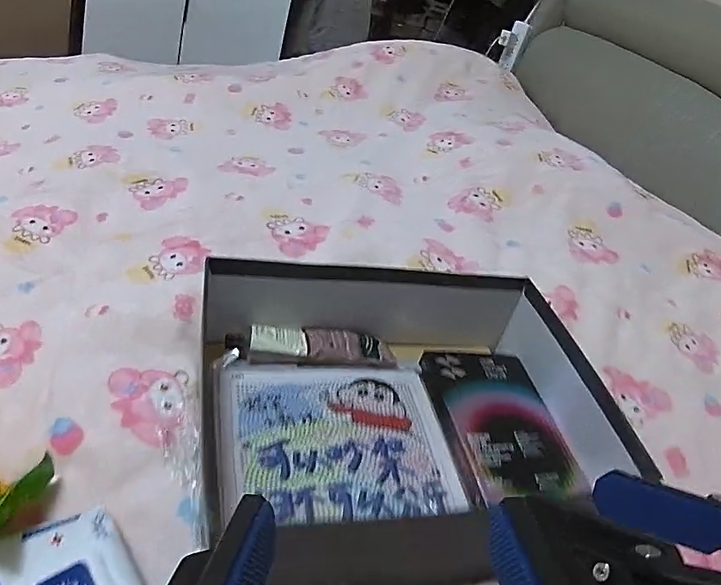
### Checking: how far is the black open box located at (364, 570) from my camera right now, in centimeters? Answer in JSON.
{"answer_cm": 27.4}

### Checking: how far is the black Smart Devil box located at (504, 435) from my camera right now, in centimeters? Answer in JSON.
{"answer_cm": 40.1}

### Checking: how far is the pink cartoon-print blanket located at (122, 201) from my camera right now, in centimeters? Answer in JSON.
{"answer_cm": 60.9}

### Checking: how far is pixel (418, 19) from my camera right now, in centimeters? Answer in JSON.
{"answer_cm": 195.5}

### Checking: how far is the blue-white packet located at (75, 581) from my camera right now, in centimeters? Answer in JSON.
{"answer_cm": 24.1}

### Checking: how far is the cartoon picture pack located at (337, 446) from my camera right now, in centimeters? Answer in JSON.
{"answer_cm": 35.9}

